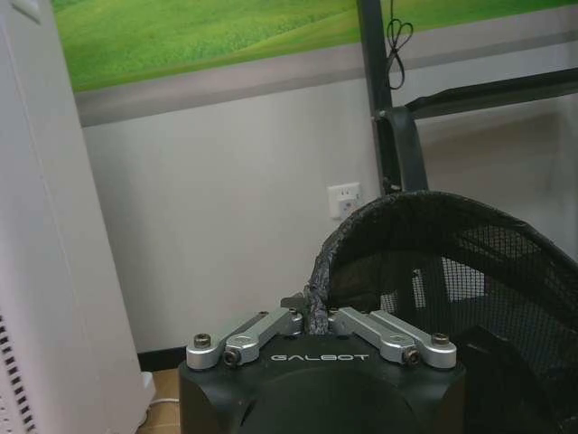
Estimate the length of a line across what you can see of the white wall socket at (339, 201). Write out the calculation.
True size ~ 8.0 cm
Edge pixels: (328, 202), (360, 200)
Apparent size = sqrt((360 - 328)**2 + (202 - 200)**2) = 32 px
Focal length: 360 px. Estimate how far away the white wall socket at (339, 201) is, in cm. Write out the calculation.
Depth = focal length * true size / apparent size = 360 * 8.0 / 32 = 90.0 cm
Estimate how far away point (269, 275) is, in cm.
95.7
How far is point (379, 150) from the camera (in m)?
0.770
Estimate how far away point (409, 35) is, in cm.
86.2
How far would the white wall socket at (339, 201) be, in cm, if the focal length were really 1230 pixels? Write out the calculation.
Depth = focal length * true size / apparent size = 1230 * 8.0 / 32 = 307.5 cm
